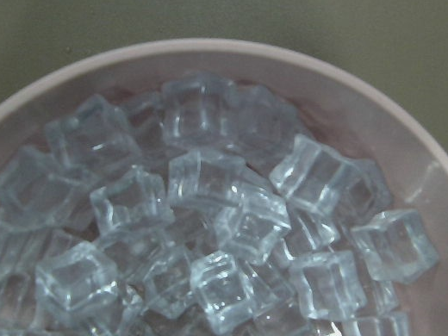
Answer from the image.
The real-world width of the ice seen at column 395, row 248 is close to 26mm.
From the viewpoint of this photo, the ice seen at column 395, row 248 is 160mm away.
